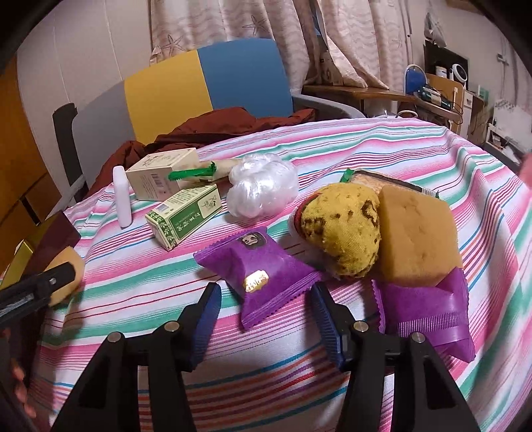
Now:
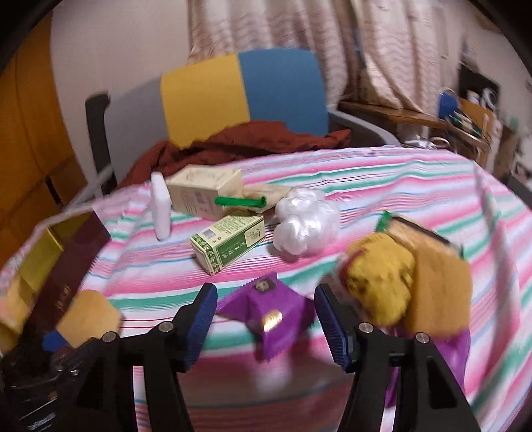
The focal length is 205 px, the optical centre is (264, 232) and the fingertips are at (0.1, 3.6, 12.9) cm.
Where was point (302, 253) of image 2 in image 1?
[259, 215]
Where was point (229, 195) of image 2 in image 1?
[182, 169]
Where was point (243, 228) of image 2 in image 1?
[196, 197]
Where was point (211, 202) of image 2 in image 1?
[167, 180]
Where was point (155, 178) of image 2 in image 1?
[115, 170]
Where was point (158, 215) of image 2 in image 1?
[118, 202]
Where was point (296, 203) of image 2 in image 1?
[248, 166]
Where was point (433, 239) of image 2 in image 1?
[402, 186]
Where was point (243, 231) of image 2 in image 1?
[196, 201]
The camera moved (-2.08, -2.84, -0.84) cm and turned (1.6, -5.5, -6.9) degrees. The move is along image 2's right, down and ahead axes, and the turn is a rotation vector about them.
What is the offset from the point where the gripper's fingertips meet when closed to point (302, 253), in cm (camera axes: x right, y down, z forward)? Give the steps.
Same point in image 1: (259, 215)
Lens distortion: small
Corrected for the turn = (259, 215) rotated by (-1.6, 5.5, 6.9) degrees = (280, 221)
Disparity in y = 221 − 253 = -32 px
Pixels from centre = 221 − 232 = -11 px
Depth = (focal length × move down − pixels from centre × move ahead) / disparity = (205 × (-2.84) − (-11) × (-0.84)) / (-32) = (-582.2 − 9.24) / (-32) = -591.44 / (-32) = 18.5 cm
Right of the camera = (x − centre x) × depth / focal length = (302 − 264) × 18.5 / 205 = 3.4 cm
Down from the camera = (y − centre y) × depth / focal length = (253 − 232) × 18.5 / 205 = 1.9 cm
From the fingertips = (right, down, depth) − fingertips = (3.4, 1.9, 18.5) − (0.1, 3.6, 12.9) = (3.3, -1.7, 5.6) cm
Would closing now pinch that exact spot? no
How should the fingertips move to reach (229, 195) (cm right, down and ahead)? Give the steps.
Same point in image 1: (182, 169)
Lens distortion: too large to triangulate
Depth by eye ≈ 23.3 cm
Right of the camera ≈ -4.1 cm
Down from the camera ≈ -4.3 cm
From the fingertips = (right, down, depth) − fingertips = (-4.1, -4.3, 23.3) − (0.1, 3.6, 12.9) = (-4.2, -7.9, 10.4) cm
Would closing now pinch that exact spot? no
